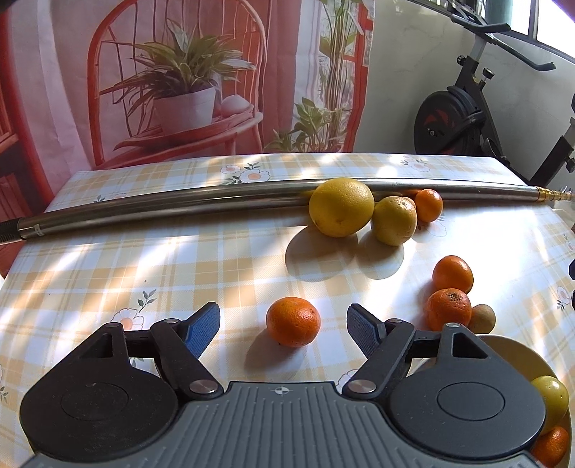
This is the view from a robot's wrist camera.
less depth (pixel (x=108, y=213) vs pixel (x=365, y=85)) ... Pixel (x=108, y=213)
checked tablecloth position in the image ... (x=143, y=259)
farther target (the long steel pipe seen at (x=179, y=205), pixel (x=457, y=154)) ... Pixel (x=457, y=154)
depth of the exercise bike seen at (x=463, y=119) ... 86cm
